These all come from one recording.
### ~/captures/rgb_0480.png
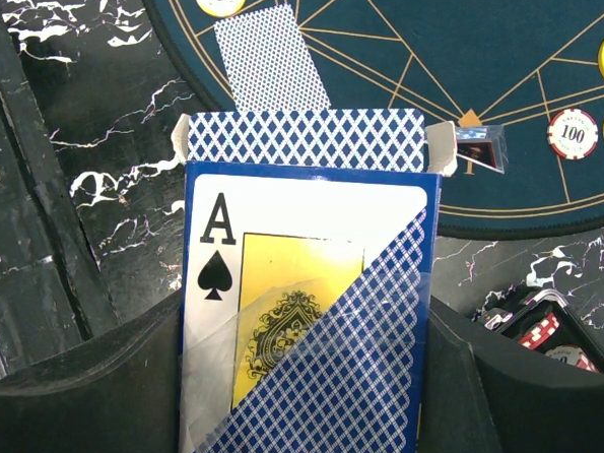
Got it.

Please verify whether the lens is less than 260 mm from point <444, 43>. nope
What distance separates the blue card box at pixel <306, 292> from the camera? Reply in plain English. The blue card box at pixel <306, 292> sits 110 mm from the camera.
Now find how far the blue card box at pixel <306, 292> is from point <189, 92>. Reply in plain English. The estimated distance from the blue card box at pixel <306, 292> to point <189, 92> is 281 mm.
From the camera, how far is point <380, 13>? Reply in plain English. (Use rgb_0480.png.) The camera is separated from point <380, 13> by 348 mm.
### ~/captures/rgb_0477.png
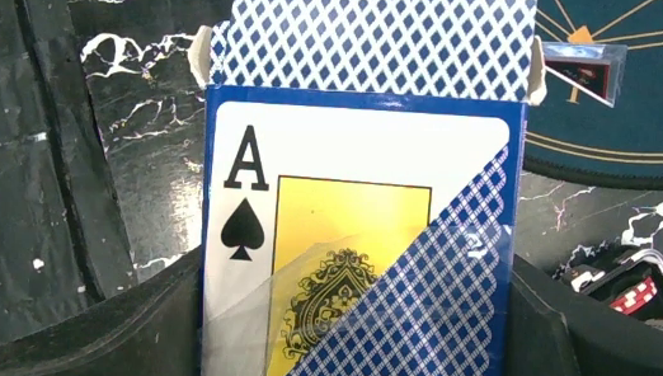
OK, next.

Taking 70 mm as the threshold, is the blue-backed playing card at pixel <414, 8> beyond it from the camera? yep
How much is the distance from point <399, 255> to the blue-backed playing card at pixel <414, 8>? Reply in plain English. Point <399, 255> and the blue-backed playing card at pixel <414, 8> are 49 mm apart.
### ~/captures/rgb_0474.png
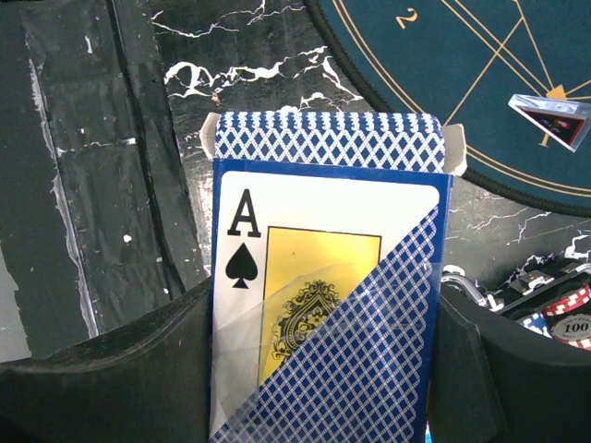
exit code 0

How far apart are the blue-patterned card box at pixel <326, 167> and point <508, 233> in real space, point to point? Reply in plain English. The distance from the blue-patterned card box at pixel <326, 167> to point <508, 233> is 284 mm.
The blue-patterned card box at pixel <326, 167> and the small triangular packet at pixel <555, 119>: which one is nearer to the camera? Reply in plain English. Of the blue-patterned card box at pixel <326, 167> and the small triangular packet at pixel <555, 119>, the camera is closer to the blue-patterned card box.
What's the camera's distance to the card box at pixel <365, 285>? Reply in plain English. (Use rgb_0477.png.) Relative to the camera, the card box at pixel <365, 285> sits at a depth of 110 mm.
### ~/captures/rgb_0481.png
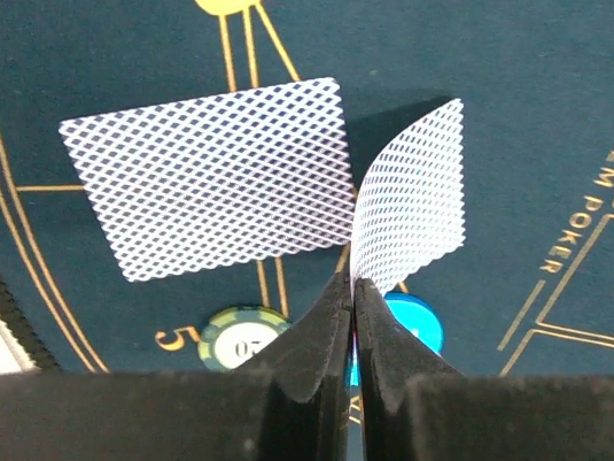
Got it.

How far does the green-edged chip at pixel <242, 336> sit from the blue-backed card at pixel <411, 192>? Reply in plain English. The vector from the blue-backed card at pixel <411, 192> to the green-edged chip at pixel <242, 336> has a length of 91 mm.
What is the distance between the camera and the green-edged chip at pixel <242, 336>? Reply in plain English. The distance between the camera and the green-edged chip at pixel <242, 336> comes out to 205 mm.
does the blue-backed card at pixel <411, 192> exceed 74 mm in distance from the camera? yep
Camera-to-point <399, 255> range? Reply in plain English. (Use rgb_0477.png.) Point <399, 255> has a depth from the camera of 108 mm.
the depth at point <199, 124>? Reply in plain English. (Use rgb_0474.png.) The camera sees point <199, 124> at a depth of 323 mm.
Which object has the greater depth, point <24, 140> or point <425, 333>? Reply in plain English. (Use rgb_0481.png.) As for point <24, 140> and point <425, 333>, the farther away is point <425, 333>.
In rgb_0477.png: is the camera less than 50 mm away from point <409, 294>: nope
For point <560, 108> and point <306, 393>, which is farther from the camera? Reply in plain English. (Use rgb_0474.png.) Between point <560, 108> and point <306, 393>, the greater distance from the camera belongs to point <560, 108>.
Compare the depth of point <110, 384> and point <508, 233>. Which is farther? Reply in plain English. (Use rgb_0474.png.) Between point <110, 384> and point <508, 233>, the greater distance from the camera belongs to point <508, 233>.
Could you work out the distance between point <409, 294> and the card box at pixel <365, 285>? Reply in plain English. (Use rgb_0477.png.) Point <409, 294> and the card box at pixel <365, 285> are 9 mm apart.
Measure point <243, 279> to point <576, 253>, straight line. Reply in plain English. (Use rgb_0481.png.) The distance from point <243, 279> to point <576, 253> is 138 mm.
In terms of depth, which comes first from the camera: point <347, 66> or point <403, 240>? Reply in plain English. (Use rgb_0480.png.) Of point <347, 66> and point <403, 240>, the shallower in depth is point <403, 240>.
